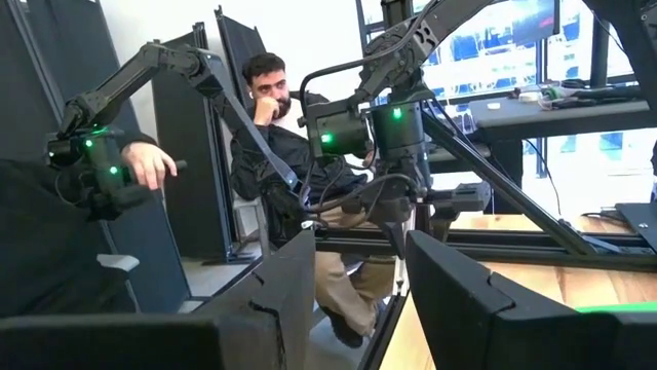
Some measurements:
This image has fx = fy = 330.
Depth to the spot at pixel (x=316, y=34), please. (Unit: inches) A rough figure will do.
111 in.
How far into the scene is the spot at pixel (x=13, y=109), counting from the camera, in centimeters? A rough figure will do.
107 cm.
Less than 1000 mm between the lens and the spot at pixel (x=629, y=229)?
Yes.
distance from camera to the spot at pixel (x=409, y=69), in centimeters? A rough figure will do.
37 cm.
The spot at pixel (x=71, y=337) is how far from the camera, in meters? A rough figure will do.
0.03 m.
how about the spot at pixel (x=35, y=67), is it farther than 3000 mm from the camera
No.
